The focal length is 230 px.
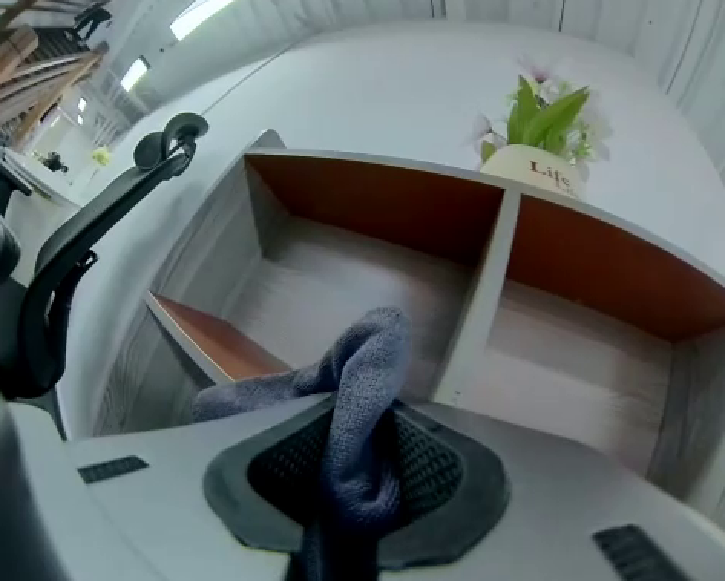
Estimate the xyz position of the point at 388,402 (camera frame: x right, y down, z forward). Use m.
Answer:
(0.011, 0.047, 0.092)

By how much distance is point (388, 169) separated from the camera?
18.1 cm

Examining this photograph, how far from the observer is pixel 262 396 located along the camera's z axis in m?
0.123

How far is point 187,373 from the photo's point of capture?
28.5cm

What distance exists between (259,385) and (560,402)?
0.278 metres

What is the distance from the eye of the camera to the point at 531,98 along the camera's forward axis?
0.514 ft

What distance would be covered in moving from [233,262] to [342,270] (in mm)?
158

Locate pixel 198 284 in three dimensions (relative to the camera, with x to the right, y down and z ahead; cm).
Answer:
(-21.3, -0.7, 26.5)

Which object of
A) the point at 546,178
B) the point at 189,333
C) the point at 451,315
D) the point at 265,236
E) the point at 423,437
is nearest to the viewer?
the point at 423,437

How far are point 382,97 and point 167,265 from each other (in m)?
0.577

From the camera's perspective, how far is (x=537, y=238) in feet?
0.545

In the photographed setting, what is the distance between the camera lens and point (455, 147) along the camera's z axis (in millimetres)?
342

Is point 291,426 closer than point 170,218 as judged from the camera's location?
Yes

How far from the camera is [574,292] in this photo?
7.76 inches

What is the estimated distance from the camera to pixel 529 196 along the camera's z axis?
0.136 m

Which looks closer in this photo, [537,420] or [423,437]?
[423,437]

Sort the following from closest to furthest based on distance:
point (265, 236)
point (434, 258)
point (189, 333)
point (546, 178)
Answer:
point (546, 178), point (189, 333), point (434, 258), point (265, 236)

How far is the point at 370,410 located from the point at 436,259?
0.745 ft

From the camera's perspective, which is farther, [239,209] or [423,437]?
[239,209]

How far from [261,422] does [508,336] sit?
9.65 inches

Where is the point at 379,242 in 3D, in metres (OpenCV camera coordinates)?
(0.023, -0.064, 0.308)

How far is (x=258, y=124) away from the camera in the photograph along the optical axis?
575mm

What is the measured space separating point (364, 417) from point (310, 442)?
0.076 ft
